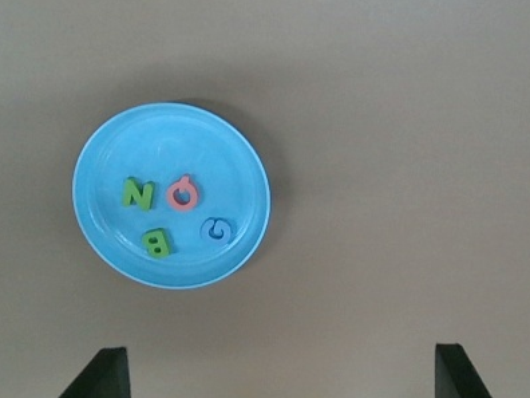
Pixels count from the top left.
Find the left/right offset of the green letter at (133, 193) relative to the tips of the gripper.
Estimate: 174 millimetres left.
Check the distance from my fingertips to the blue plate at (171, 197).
About 396 millimetres straight-line.
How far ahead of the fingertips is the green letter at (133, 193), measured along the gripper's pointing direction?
372 millimetres.
